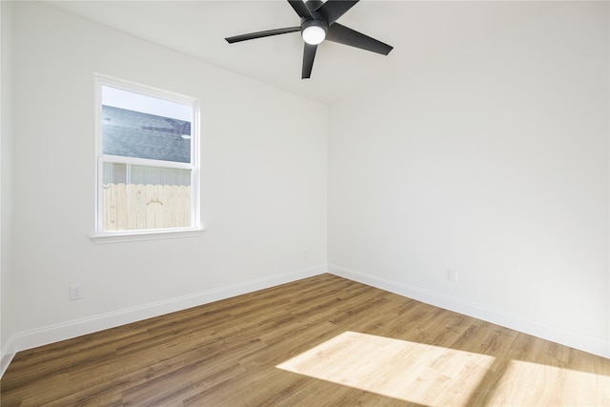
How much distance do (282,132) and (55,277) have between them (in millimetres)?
2818

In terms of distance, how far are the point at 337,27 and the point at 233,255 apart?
8.51 ft

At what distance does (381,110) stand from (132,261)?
3.39m

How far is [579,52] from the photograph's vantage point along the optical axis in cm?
209

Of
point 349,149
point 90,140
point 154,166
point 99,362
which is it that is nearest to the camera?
point 99,362

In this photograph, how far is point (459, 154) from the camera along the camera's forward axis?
2.77m

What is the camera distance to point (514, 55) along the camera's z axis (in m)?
2.40

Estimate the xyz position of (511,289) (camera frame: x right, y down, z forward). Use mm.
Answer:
(1933, 804, 2439)

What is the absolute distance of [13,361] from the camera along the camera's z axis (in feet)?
6.15

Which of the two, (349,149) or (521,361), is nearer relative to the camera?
(521,361)

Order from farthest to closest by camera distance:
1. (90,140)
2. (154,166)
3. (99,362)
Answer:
(154,166)
(90,140)
(99,362)

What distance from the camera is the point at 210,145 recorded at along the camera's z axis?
118 inches

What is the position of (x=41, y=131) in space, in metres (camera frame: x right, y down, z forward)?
(-2.12, -0.58, 2.09)

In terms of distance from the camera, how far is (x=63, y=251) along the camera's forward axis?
86.2 inches

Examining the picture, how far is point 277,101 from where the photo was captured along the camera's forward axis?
3604 millimetres

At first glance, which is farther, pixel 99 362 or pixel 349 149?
pixel 349 149

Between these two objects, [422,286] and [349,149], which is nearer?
[422,286]

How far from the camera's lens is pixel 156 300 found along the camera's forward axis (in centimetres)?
265

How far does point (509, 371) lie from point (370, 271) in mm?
1892

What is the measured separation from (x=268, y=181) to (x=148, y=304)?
6.31 ft

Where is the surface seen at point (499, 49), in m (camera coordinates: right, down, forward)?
(1.86, -1.47, 2.48)

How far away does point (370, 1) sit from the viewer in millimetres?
2049

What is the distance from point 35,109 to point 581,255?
453 centimetres
